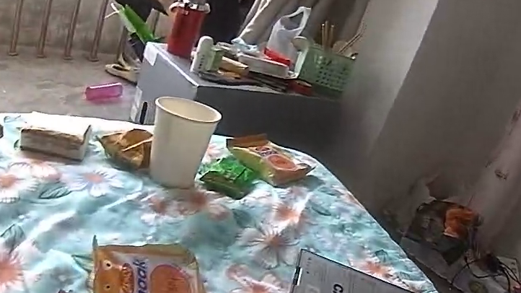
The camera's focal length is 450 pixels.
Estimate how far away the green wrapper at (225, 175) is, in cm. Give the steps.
Physical size ≈ 5.5 cm
Edges: (211, 164), (246, 192)
Size in the image = √((246 - 211)² + (192 - 164)²) = 45 px
Distance from the camera = focal length · physical size / size in the image = 450 · 5.5 / 45 = 55.0 cm
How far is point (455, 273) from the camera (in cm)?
143.7
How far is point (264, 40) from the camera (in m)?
1.486
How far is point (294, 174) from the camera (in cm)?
58.6
